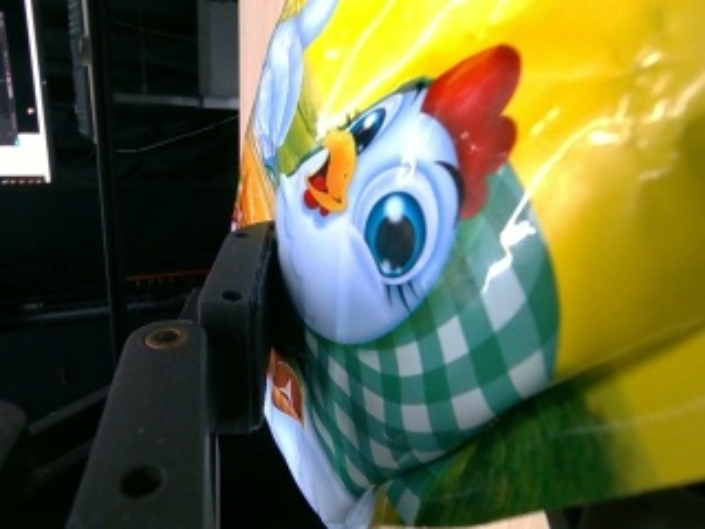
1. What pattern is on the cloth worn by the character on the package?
It has a green and white checked pattern.
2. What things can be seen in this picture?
There is a shiny yellow package with a cartoon bird on it, a black gripper, and part of a lit screen at the left edge.
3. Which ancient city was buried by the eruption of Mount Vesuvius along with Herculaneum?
Pompeii was buried by the eruption in AD 79.
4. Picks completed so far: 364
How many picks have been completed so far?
So far, 364 picks have been completed.
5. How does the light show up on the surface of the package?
It makes bright white glare streaks on the glossy surface.
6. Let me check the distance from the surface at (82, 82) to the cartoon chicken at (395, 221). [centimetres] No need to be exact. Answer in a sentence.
Measured point to point, the surface at (82, 82) and the cartoon chicken at (395, 221) are 187 centimetres apart.
